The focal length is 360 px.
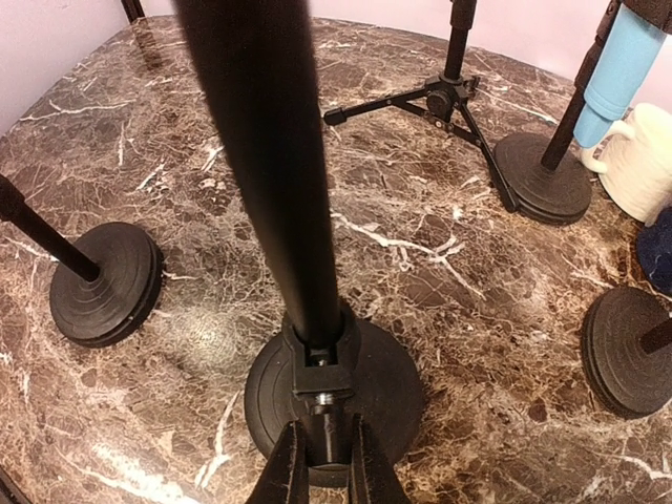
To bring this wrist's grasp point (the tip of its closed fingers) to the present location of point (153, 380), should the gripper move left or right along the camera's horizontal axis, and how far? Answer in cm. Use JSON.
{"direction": "left", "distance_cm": 12.5}

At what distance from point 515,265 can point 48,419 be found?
1.307 feet

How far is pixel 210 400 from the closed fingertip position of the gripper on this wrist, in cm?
15.7

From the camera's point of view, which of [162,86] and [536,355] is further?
[162,86]

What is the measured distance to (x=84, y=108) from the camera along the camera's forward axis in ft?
1.39

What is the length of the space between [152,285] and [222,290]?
56mm

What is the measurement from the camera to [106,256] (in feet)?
0.86

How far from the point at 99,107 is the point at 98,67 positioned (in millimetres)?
162

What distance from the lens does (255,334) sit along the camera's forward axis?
24.4 centimetres

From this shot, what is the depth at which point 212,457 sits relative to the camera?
20.1 cm

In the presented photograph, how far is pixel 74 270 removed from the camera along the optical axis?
23.1cm

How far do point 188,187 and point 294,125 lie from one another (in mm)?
309

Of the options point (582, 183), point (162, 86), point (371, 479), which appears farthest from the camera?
point (162, 86)

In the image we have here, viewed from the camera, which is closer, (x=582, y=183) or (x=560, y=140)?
(x=560, y=140)

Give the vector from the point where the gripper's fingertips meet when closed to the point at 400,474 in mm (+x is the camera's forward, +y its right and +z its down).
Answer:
(98, 46, 85)

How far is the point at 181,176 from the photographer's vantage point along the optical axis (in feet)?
1.07

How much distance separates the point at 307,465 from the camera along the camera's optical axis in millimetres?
72

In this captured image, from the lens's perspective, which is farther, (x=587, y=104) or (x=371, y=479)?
(x=587, y=104)

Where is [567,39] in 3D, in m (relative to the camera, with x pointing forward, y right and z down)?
(0.373, 0.348, -0.307)

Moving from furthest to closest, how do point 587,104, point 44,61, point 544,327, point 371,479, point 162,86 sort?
point 44,61, point 162,86, point 544,327, point 587,104, point 371,479

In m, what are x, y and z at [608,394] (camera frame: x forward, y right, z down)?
(0.189, 0.203, 0.102)

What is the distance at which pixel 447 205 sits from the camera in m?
0.29

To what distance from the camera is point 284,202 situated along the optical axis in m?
0.05

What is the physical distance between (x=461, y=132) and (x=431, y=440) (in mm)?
258

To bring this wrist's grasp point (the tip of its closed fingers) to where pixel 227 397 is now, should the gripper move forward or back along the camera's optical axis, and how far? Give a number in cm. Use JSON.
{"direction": "forward", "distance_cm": 12.8}

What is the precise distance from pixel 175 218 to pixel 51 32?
59.8 centimetres

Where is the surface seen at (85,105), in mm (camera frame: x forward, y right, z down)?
(427, -362, -221)
